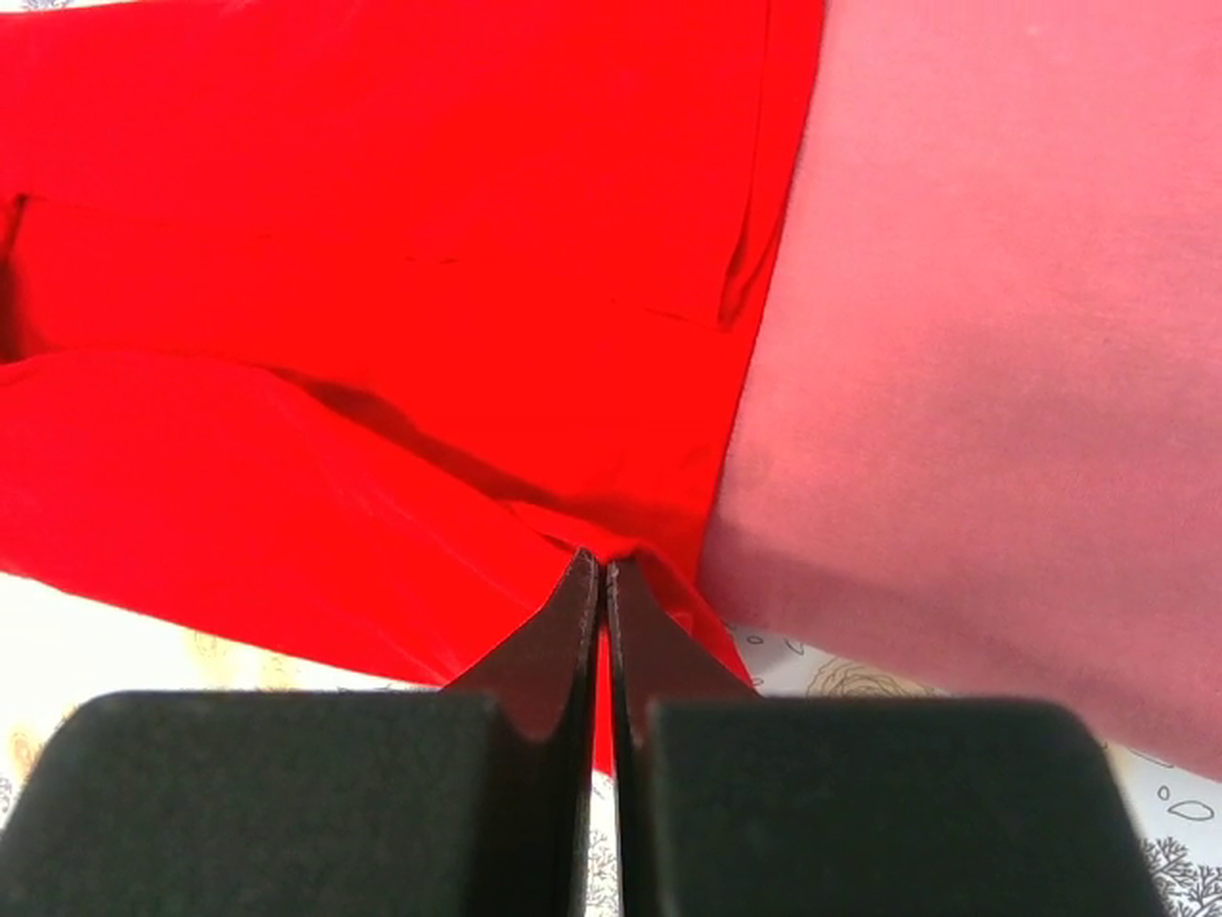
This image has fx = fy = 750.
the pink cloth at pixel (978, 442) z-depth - 16.5cm.
